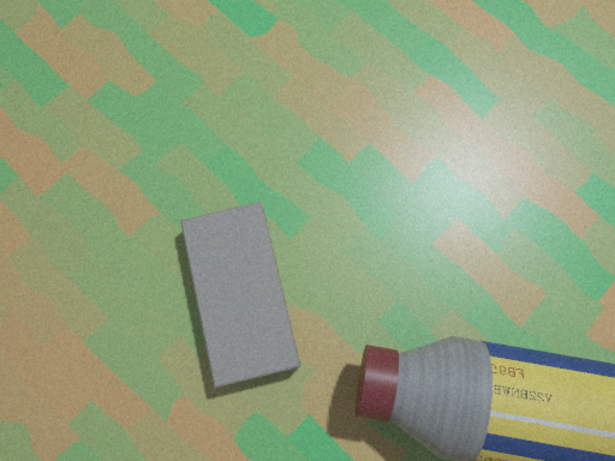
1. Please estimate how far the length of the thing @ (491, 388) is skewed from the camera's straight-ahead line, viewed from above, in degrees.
77 deg.
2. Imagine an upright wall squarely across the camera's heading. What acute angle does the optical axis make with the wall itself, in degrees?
12 deg.
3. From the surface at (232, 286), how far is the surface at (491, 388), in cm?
11.7cm.
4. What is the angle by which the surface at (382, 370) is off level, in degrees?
23 deg.
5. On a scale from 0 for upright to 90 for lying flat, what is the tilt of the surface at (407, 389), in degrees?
63 deg.
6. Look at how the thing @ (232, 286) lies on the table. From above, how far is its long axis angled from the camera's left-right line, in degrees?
76 deg.
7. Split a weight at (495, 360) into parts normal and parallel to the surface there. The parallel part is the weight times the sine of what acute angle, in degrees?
44 deg.
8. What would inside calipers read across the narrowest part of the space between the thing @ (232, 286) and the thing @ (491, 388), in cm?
2.6cm.
